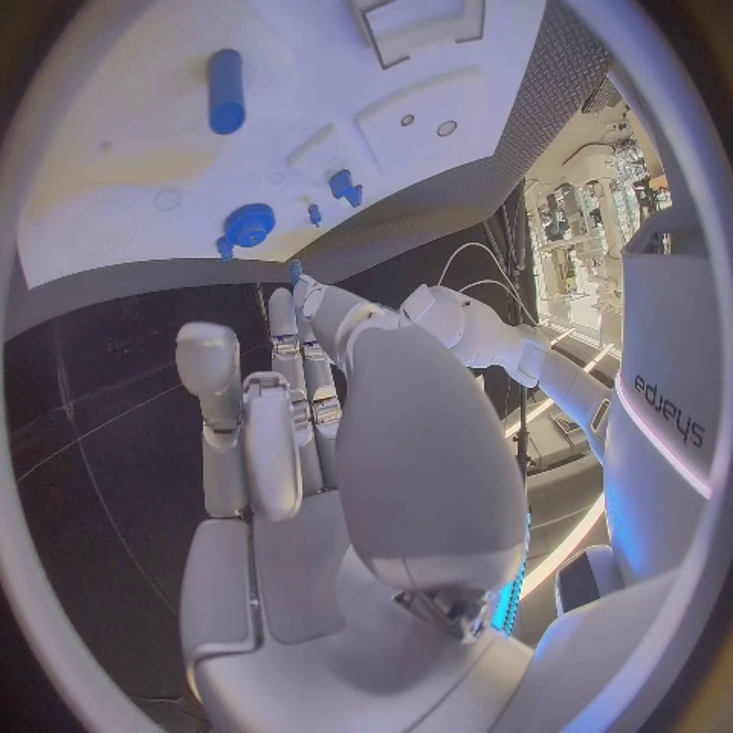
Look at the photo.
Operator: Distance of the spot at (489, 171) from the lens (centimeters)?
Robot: 24.6 cm
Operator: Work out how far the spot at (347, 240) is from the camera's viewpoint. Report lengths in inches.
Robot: 15.8 in
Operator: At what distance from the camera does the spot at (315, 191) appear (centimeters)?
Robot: 20.5 cm
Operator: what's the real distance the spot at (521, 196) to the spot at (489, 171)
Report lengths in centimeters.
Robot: 42.1 cm
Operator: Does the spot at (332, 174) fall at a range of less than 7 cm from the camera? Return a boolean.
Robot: False
